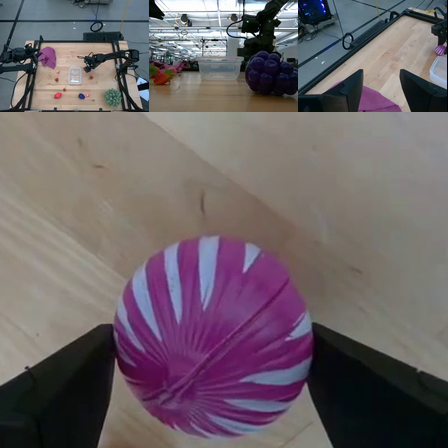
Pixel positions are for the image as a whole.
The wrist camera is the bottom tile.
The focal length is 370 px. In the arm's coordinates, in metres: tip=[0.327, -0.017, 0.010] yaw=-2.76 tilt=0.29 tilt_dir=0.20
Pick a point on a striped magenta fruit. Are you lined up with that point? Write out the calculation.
Striped magenta fruit: at (213, 336)
Where the gripper would land: (206, 338)
Offset right in the picture ≈ 0.005 m
Offset up in the picture ≈ 0.011 m
Picture right, in the arm's axes = (cos(yaw), sin(yaw)) = (cos(-2.76), sin(-2.76)) = (-0.928, -0.372)
Picture up, in the arm's axes = (-sin(yaw), cos(yaw)) = (0.372, -0.928)
Move = offset right * picture right + offset up * picture up = 0.005 * (-0.928, -0.372) + 0.011 * (0.372, -0.928) = (-0.001, -0.012) m
Goal = tip + move = (0.327, -0.017) + (-0.001, -0.012) = (0.326, -0.029) m
Distance to move = sqrt((-0.001)^2 + (-0.012)^2) = 0.012 m
Lined up (within 0.02 m)? 0.012 < 0.02, so yes
